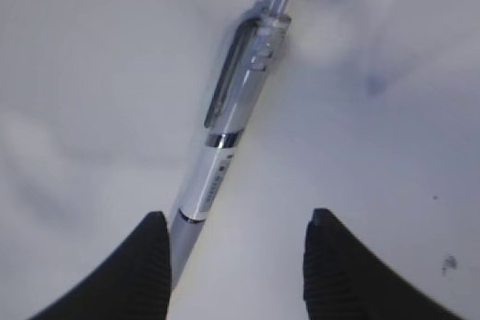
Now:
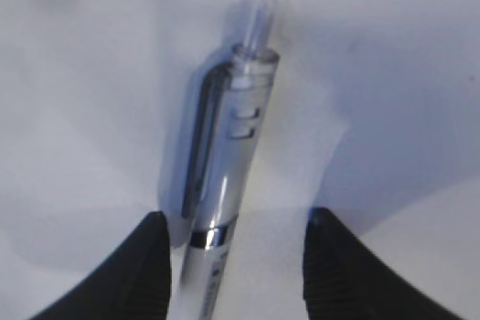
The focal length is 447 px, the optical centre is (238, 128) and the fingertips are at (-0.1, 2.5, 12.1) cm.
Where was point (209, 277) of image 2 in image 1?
[216, 170]
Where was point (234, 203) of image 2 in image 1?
[243, 117]
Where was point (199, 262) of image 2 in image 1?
[211, 158]
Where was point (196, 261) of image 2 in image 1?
[208, 156]
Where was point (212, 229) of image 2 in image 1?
[225, 134]
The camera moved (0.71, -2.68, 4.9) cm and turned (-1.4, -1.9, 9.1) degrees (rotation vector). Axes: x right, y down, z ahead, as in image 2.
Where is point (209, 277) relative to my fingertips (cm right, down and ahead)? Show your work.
In image 1: (216, 170)
Lens distortion: small
With the camera's turn undone = (216, 170) rotated by (1.4, 1.9, -9.1) degrees = (237, 161)
Parallax in y = 161 - 277 = -116 px
Pixels from centre = 161 - 128 = 33 px
Depth = (focal length * move down - pixels from centre * move ahead) / parallax = (447 * (-2.68) - 33 * 4.9) / (-116) = (-1197.96 - 161.7) / (-116) = -1359.66 / (-116) = 11.7 cm
Right of the camera = (x - centre x) * depth / focal length = (209 - 238) * 11.7 / 447 = -0.8 cm
Down from the camera = (y - centre y) * depth / focal length = (277 - 128) * 11.7 / 447 = 3.9 cm
Offset = (right, down, depth) - fingertips = (-0.8, 3.9, 11.7) - (-0.1, 2.5, 12.1) = (-0.7, 1.4, -0.4) cm
Between the fingers? maybe
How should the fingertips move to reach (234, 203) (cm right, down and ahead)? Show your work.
In image 1: (243, 117)
Lens distortion: small
With the camera's turn undone = (243, 117) rotated by (1.4, 1.9, -9.1) degrees = (255, 104)
Parallax in y = 104 - 203 = -99 px
Pixels from centre = 104 - 128 = -24 px
Depth = (focal length * move down - pixels from centre * move ahead) / parallax = (447 * (-2.68) - (-24) * 4.9) / (-99) = (-1197.96 - (-117.6)) / (-99) = -1080.36 / (-99) = 10.9 cm
Right of the camera = (x - centre x) * depth / focal length = (234 - 238) * 10.9 / 447 = -0.1 cm
Down from the camera = (y - centre y) * depth / focal length = (203 - 128) * 10.9 / 447 = 1.8 cm
Offset = (right, down, depth) - fingertips = (-0.1, 1.8, 10.9) - (-0.1, 2.5, 12.1) = (0.0, -0.7, -1.2) cm
Between the fingers? maybe
